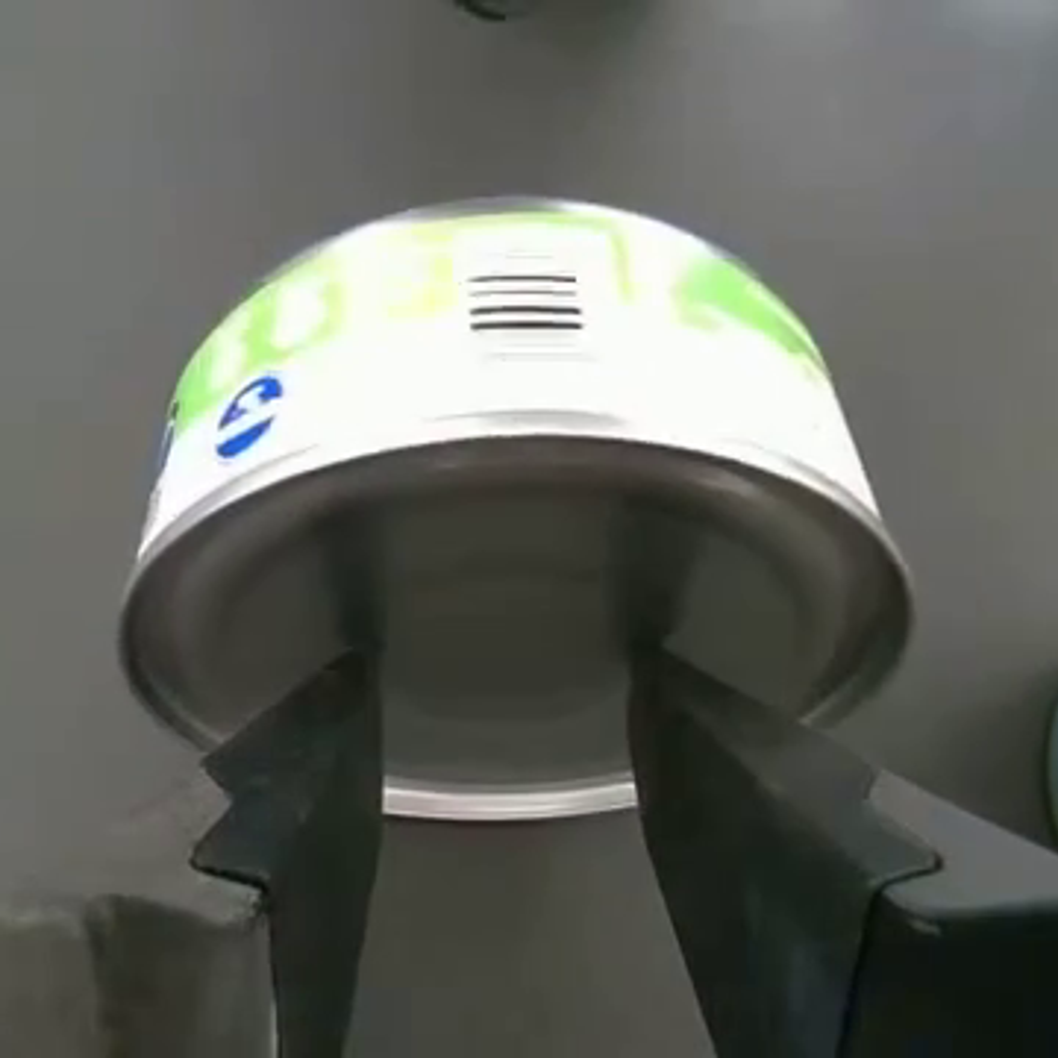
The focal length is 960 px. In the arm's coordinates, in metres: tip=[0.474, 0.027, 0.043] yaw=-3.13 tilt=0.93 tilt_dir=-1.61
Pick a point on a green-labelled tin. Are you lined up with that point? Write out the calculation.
Green-labelled tin: at (518, 483)
Where the gripper would land if lowered vertically: (507, 704)
Error right in the picture ≈ -0.003 m
Error up in the picture ≈ 0.005 m
Picture right, in the arm's axes = (cos(yaw), sin(yaw)) = (cos(-3.13), sin(-3.13)) = (-1.000, -0.012)
Picture up, in the arm's axes = (-sin(yaw), cos(yaw)) = (0.012, -1.000)
Move = error right * picture right + error up * picture up = -0.003 * (-1.000, -0.012) + 0.005 * (0.012, -1.000) = (0.003, -0.005) m
Goal = tip + move = (0.474, 0.027) + (0.003, -0.005) = (0.477, 0.022) m
Length of the move = sqrt(0.003^2 + (-0.005)^2) = 0.006 m
Lined up (within 0.02 m)? 0.006 < 0.02, so yes
